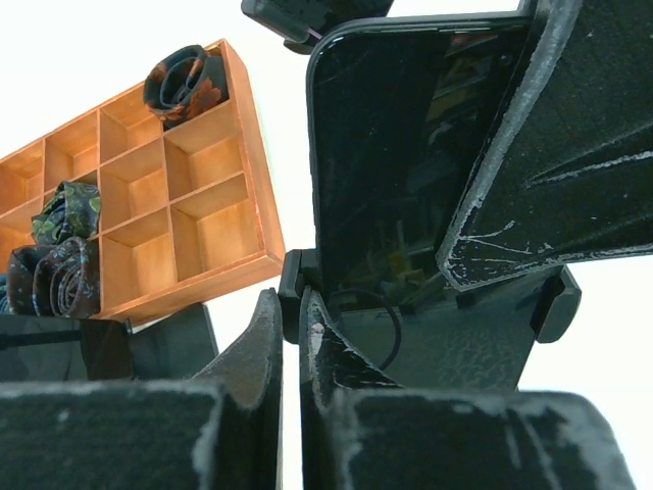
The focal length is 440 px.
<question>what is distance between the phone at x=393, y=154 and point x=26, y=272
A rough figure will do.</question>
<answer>43 cm.</answer>
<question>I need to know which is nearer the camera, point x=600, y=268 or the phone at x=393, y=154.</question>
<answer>The phone at x=393, y=154.</answer>
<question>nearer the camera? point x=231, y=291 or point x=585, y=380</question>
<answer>Point x=585, y=380.</answer>
